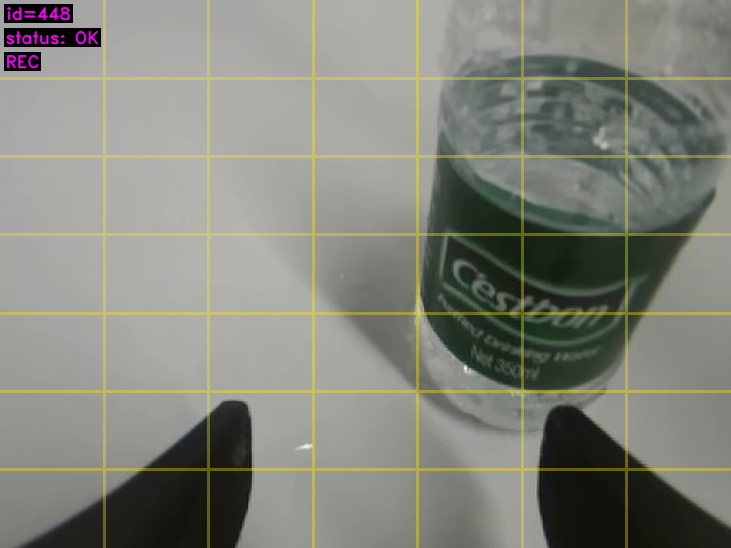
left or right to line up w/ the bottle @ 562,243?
right
